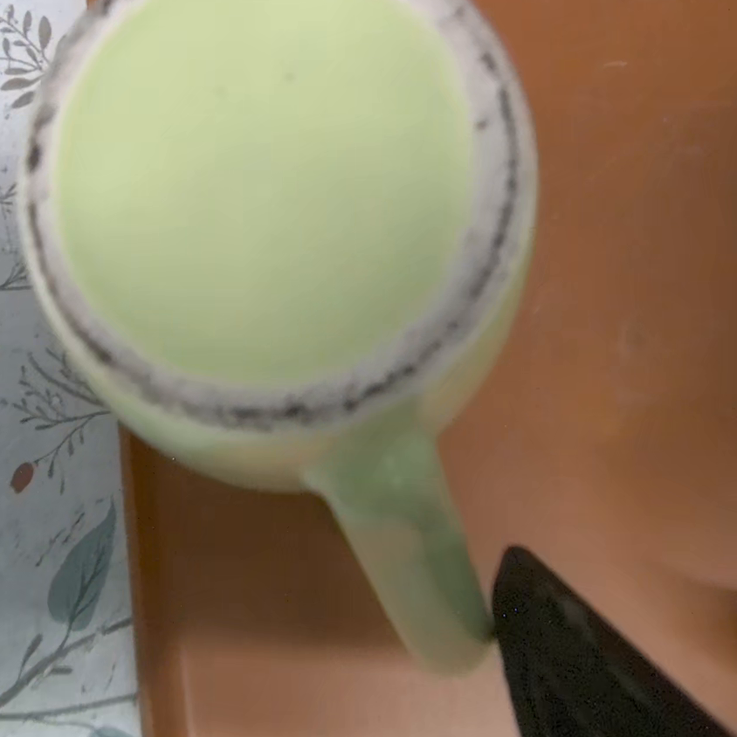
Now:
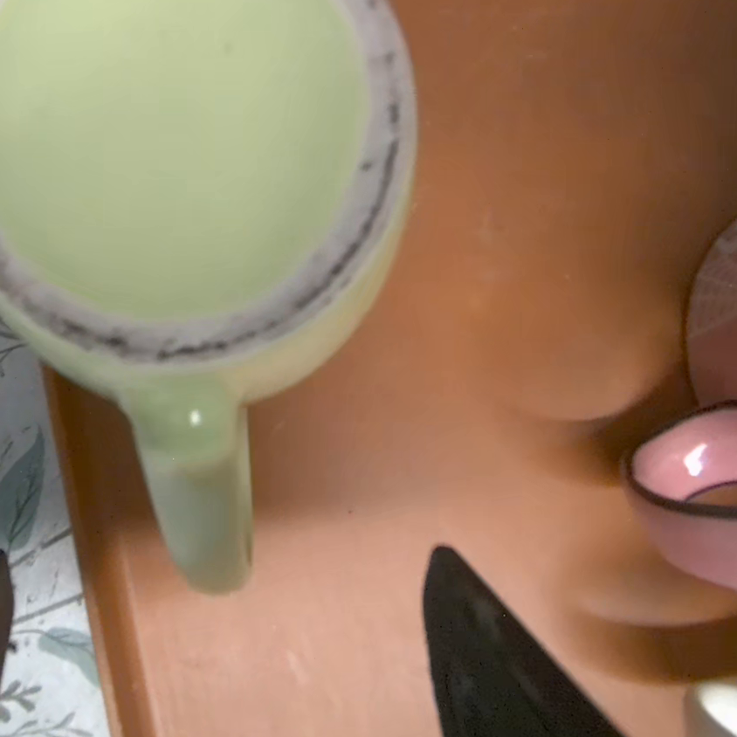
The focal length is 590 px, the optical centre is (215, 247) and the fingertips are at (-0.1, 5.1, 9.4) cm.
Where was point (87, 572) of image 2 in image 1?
[145, 672]
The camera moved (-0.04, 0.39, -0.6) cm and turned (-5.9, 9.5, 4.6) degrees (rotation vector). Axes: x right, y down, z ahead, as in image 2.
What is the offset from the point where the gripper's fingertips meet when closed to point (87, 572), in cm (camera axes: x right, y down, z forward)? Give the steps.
In image 1: (145, 672)
Lens distortion: small, but non-square pixels can throw off triangulation
Depth by eye: about 15.1 cm
Right of the camera: about -3.3 cm
Down from the camera: about 7.8 cm
From the fingertips = (right, down, depth) - fingertips = (-3.3, 7.8, 15.1) - (-0.1, 5.1, 9.4) = (-3.2, 2.7, 5.7) cm
Is that point where the fingertips would close? no
